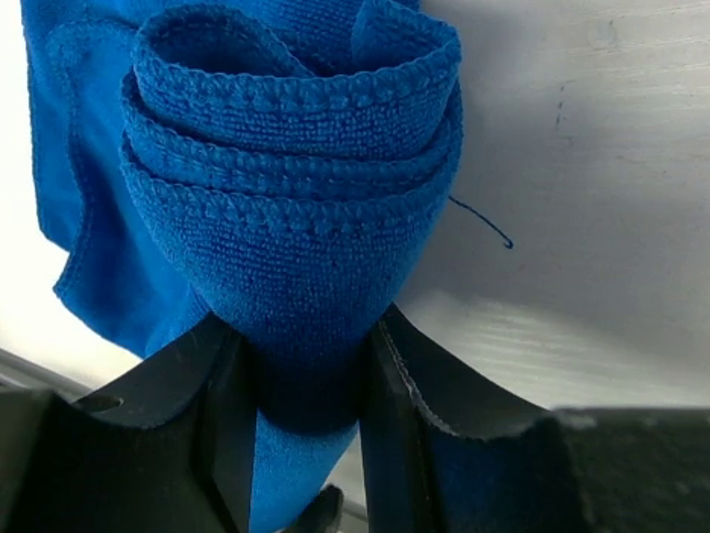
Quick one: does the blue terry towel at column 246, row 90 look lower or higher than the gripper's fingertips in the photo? In the photo, the blue terry towel at column 246, row 90 appears higher than the gripper's fingertips.
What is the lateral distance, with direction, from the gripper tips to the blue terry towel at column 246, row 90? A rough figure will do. Measured sideways from the fingers, the position of the blue terry towel is 8 mm to the left.
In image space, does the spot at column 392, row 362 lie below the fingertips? Yes.
